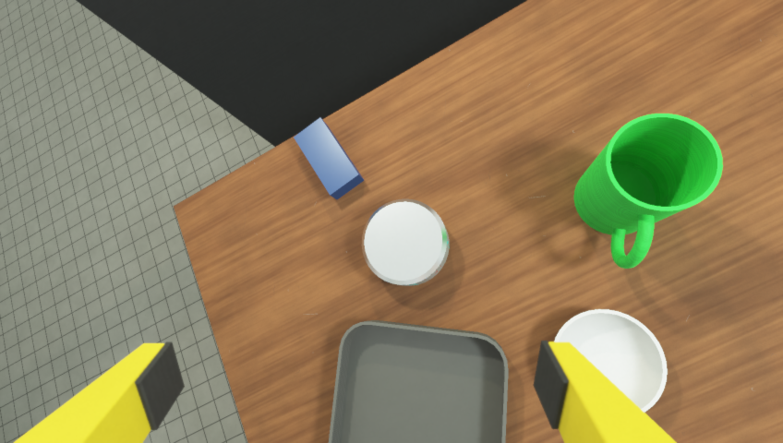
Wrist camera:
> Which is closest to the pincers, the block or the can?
The can
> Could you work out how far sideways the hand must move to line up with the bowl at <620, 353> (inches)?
Right 8.3 inches
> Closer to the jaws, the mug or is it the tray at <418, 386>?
The tray
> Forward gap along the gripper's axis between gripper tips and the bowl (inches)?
7.4 inches
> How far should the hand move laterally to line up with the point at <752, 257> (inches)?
Right 12.7 inches
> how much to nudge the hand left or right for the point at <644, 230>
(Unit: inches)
Right 7.5 inches
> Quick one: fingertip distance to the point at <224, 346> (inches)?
15.2 inches
